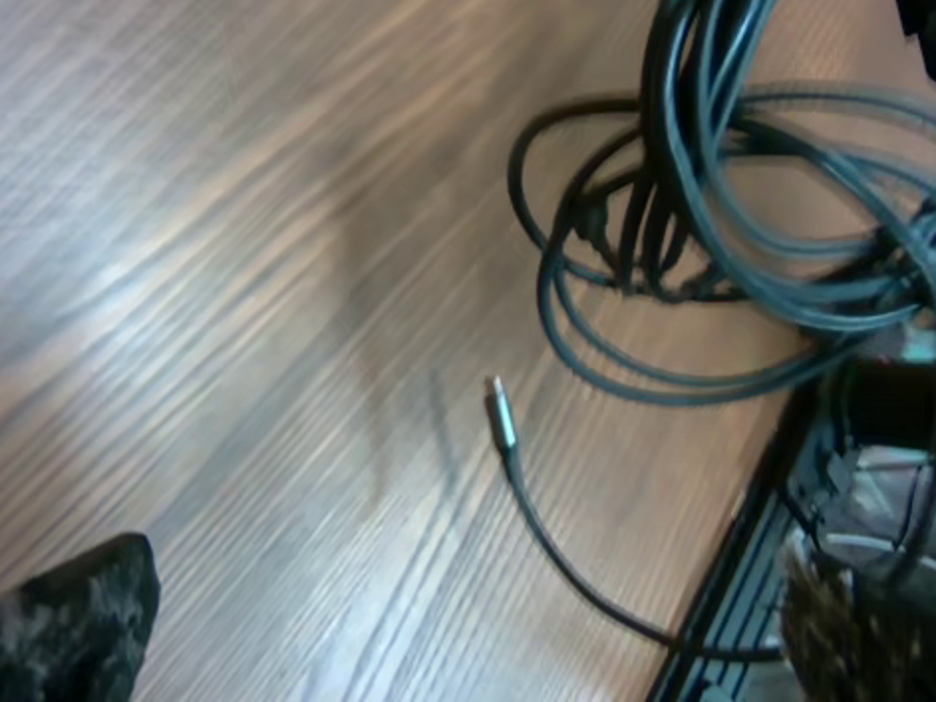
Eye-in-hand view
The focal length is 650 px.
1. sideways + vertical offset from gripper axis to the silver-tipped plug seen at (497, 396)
1.0 cm right and 9.3 cm down
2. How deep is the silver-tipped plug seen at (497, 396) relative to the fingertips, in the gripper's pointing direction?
about 20.9 cm
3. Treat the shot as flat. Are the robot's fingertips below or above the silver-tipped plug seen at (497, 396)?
below
